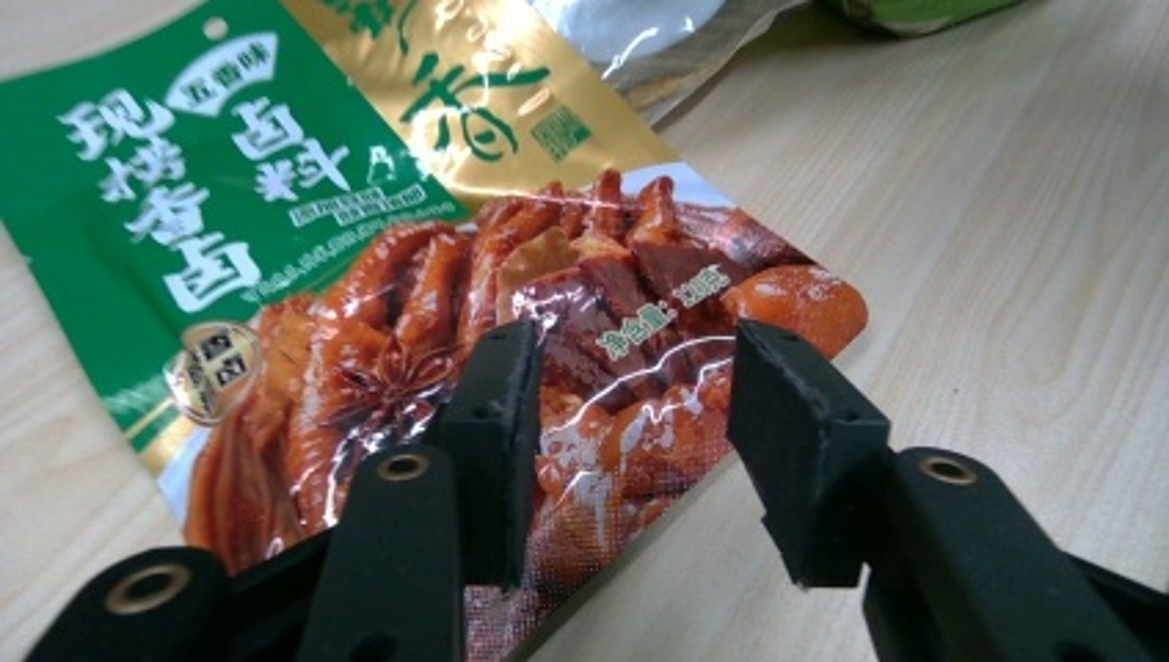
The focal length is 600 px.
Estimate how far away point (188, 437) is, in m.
0.14
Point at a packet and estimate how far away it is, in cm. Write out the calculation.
Position in the image: (329, 183)
Edges: (152, 467), (586, 63)
Size in the image = sqrt((586 - 152)**2 + (467 - 63)**2) = 593 px
Physical size ~ 16.0 cm
Depth = focal length * physical size / size in the image = 600 * 16.0 / 593 = 16.2 cm
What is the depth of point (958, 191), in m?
0.19
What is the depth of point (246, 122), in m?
0.19
